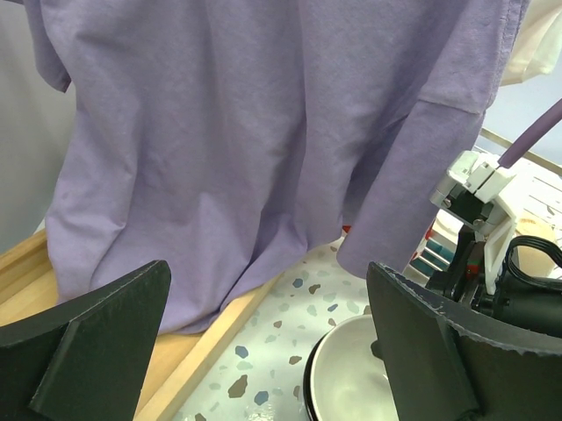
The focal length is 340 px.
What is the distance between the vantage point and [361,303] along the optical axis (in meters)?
0.44

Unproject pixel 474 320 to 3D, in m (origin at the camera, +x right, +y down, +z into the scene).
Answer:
(0.046, 0.026, 0.084)

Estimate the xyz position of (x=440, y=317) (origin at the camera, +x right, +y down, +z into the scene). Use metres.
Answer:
(0.039, 0.026, 0.086)

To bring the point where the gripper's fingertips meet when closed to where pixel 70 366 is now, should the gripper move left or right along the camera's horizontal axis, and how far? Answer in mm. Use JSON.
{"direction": "left", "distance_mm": 42}

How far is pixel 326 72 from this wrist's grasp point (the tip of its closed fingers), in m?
0.16

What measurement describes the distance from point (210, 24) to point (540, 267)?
1.589 feet

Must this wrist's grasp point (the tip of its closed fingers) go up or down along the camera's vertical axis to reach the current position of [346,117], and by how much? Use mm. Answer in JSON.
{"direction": "up", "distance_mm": 97}

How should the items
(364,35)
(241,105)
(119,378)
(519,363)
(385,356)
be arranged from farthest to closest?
1. (241,105)
2. (364,35)
3. (385,356)
4. (119,378)
5. (519,363)

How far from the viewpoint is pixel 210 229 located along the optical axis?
1.171 feet

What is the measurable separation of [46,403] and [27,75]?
0.49m

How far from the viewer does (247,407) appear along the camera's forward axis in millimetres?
338

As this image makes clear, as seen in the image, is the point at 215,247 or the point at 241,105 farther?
the point at 215,247

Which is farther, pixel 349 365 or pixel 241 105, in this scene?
pixel 349 365

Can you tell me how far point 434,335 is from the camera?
84mm

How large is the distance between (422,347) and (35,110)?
0.53m

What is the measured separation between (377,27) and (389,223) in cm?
15.0

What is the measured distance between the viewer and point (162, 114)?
29.8 cm

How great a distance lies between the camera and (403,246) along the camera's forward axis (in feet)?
0.99

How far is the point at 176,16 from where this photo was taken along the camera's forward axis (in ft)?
0.82

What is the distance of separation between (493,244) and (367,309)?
26.1 centimetres

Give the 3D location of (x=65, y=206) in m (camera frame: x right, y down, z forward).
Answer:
(-0.209, -0.006, 0.321)

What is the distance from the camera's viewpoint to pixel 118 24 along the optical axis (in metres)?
0.26

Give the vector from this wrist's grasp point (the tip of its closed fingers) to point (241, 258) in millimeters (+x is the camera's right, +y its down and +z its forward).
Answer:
(-42, 25, 228)

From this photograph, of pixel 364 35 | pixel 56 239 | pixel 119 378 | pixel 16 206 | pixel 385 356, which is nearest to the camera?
pixel 119 378

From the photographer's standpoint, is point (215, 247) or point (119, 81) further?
point (215, 247)

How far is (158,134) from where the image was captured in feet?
1.01

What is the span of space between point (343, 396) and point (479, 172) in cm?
23.2
